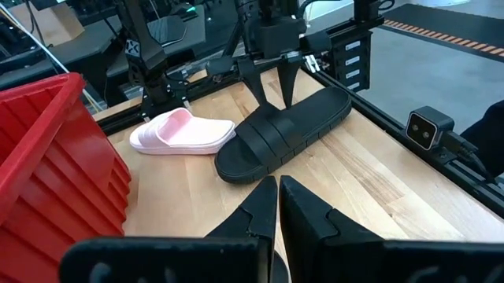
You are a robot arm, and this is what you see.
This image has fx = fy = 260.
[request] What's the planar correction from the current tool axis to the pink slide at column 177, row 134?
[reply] Left by 16.9 cm, then down by 10.3 cm.
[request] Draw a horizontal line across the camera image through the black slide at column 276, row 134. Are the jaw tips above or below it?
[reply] Below.
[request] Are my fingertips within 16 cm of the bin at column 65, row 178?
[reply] No.
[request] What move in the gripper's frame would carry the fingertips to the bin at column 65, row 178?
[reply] Left by 23.7 cm, then down by 8.6 cm, then forward by 17.3 cm.
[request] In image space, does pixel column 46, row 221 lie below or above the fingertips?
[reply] Below.
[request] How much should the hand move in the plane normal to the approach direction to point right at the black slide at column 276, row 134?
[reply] Right by 2.1 cm, then down by 6.3 cm.
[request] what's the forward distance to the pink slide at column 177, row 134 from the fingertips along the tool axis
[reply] Around 40.0 cm.
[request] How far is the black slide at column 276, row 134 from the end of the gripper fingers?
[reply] Around 28.0 cm.
